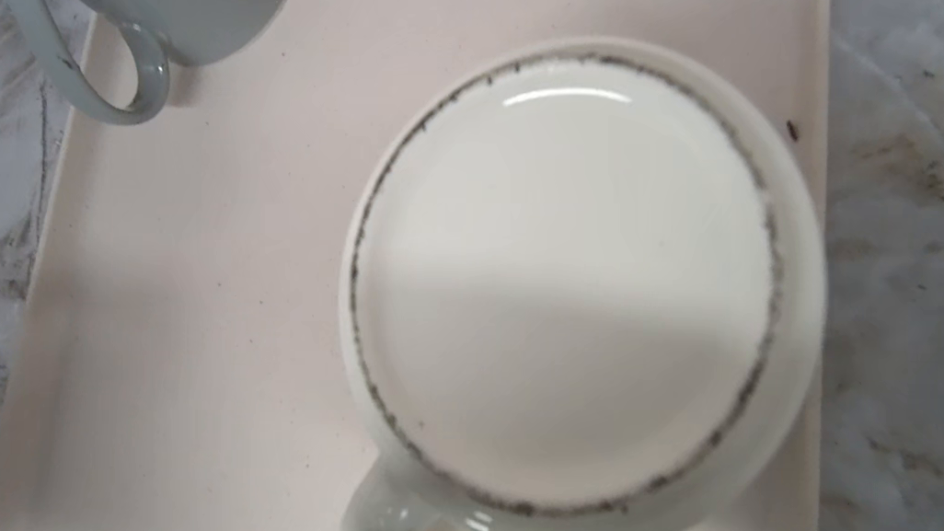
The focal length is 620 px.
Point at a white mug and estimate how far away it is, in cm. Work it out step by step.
Pixel: (577, 297)
Opposite edges: (342, 342), (823, 255)
Span in the image = sqrt((823 - 342)^2 + (342 - 255)^2) = 489 px
True span ≈ 7.8 cm
Depth = focal length * true span / span in the image = 620 * 7.8 / 489 = 9.9 cm
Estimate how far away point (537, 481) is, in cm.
9.4
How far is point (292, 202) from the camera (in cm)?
21.9
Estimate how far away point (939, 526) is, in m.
0.144
